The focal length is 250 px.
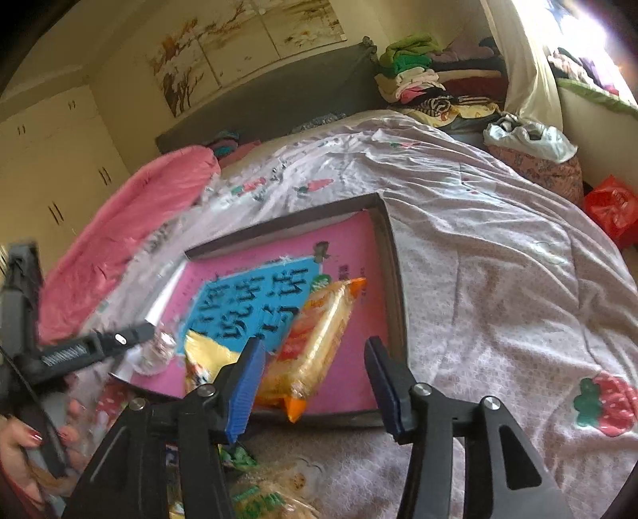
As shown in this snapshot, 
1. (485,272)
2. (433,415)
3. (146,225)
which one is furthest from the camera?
(146,225)

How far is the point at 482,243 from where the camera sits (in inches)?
6.71

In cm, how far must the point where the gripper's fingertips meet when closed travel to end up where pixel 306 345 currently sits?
0.7

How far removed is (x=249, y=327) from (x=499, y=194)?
0.31 metres

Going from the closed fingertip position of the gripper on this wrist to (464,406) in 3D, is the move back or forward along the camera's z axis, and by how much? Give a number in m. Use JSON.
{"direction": "back", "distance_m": 0.062}

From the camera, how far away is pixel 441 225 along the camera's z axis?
0.21m

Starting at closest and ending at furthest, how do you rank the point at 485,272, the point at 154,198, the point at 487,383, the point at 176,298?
the point at 487,383
the point at 485,272
the point at 176,298
the point at 154,198

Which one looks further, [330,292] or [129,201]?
[129,201]

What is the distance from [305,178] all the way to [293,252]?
291 millimetres

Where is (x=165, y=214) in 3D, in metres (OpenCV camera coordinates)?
(-0.521, -0.224, 0.711)

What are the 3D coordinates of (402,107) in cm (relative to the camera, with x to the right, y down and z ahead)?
(54.6, -109.0, 121.1)

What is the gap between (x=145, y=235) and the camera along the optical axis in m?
0.64

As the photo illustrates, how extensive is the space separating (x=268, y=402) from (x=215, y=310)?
0.546 ft

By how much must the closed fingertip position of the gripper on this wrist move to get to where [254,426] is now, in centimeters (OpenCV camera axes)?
(-4.4, 6.6, 1.6)

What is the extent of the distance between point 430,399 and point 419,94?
1.61 meters

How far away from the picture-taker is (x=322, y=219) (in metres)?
0.29

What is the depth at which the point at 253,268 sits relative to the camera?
0.29 meters

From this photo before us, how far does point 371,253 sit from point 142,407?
209 mm

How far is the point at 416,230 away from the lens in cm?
23.1

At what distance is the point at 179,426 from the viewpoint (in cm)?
5.6

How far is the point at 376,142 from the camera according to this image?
555 millimetres

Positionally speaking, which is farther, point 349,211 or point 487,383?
point 349,211

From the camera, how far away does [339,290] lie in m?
0.16

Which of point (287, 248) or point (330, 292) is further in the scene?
point (287, 248)

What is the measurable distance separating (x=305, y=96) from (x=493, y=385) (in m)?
2.11

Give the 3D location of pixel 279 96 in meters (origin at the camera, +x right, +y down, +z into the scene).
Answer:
(-0.299, -1.488, 1.578)

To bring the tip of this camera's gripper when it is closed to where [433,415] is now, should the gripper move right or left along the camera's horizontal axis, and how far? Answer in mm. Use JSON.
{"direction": "right", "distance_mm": 35}
